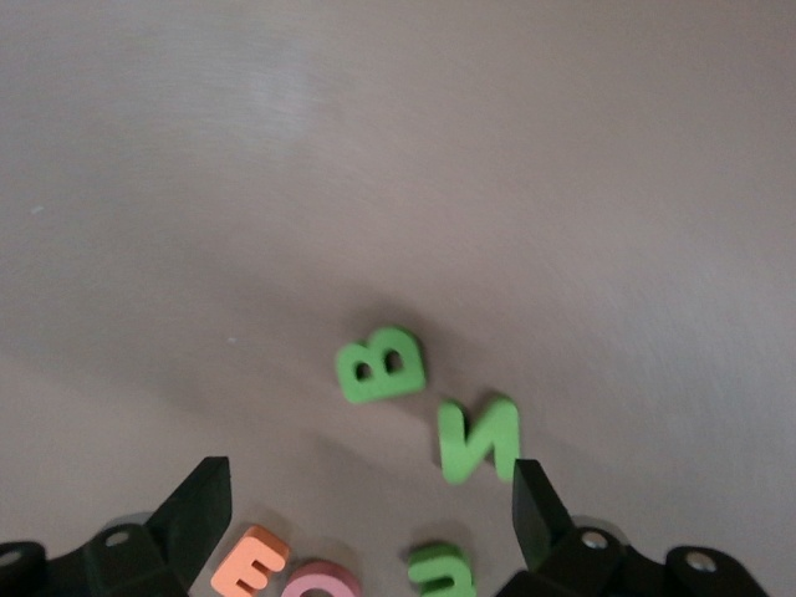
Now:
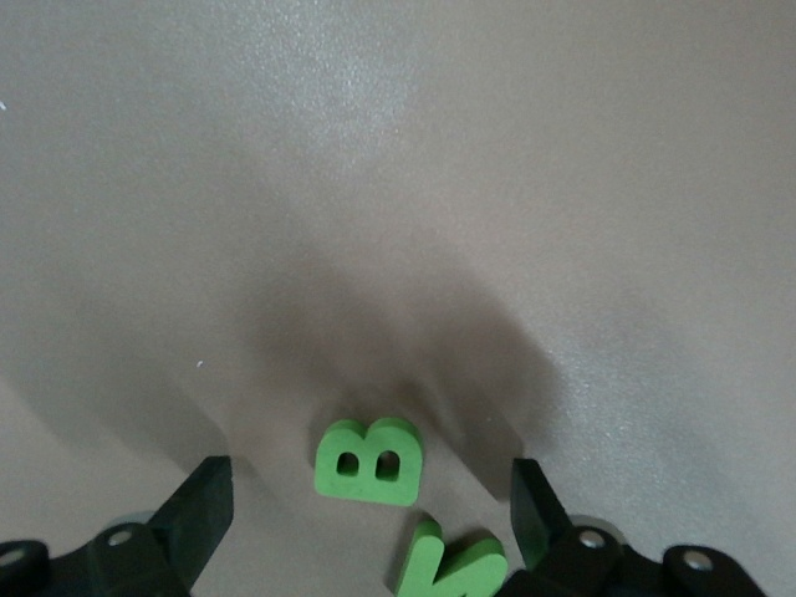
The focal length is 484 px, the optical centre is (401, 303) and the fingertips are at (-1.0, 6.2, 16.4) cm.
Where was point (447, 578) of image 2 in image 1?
[474, 438]
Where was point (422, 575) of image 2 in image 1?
[454, 442]
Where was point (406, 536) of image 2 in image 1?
[431, 417]
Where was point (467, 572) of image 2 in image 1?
[488, 427]
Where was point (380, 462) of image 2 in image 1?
[386, 361]
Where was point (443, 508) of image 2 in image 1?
[453, 384]
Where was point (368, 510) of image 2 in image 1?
[393, 404]
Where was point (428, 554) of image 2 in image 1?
[451, 421]
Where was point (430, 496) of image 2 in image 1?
[439, 378]
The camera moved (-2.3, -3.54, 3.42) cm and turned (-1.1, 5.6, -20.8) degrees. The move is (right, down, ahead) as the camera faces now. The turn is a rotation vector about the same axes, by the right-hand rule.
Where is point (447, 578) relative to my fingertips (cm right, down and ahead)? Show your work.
In image 1: (474, 438)
Lens distortion: small
With the camera's turn undone = (474, 438) rotated by (1.1, -5.6, 20.8) degrees = (377, 436)
Disparity in y = 436 - 578 = -142 px
Pixels from centre = 436 - 303 = 133 px
Depth = (focal length * move down - pixels from centre * move ahead) / disparity = (484 * (-3.54) - 133 * 3.42) / (-142) = (-1713.36 - 454.86) / (-142) = -2168.22 / (-142) = 15.3 cm
Right of the camera = (x - centre x) * depth / focal length = (447 - 401) * 15.3 / 484 = 1.5 cm
Down from the camera = (y - centre y) * depth / focal length = (578 - 303) * 15.3 / 484 = 8.7 cm
Offset = (right, down, depth) - fingertips = (1.5, 8.7, 15.3) - (-1.0, 6.2, 16.4) = (2.5, 2.5, -1.1) cm
Is that point where the fingertips would close? no
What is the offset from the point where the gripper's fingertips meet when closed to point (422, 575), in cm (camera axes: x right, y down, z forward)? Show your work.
In image 1: (454, 442)
Lens distortion: small
With the camera's turn undone = (454, 442) rotated by (1.1, -5.6, 20.8) degrees = (357, 433)
Disparity in y = 433 - 575 = -142 px
Pixels from centre = 433 - 303 = 130 px
Depth = (focal length * move down - pixels from centre * move ahead) / disparity = (484 * (-3.54) - 130 * 3.42) / (-142) = (-1713.36 - 444.6) / (-142) = -2157.96 / (-142) = 15.2 cm
Right of the camera = (x - centre x) * depth / focal length = (422 - 401) * 15.2 / 484 = 0.7 cm
Down from the camera = (y - centre y) * depth / focal length = (575 - 303) * 15.2 / 484 = 8.5 cm
Offset = (right, down, depth) - fingertips = (0.7, 8.5, 15.2) - (-1.0, 6.2, 16.4) = (1.7, 2.3, -1.2) cm
Is that point where the fingertips would close? no
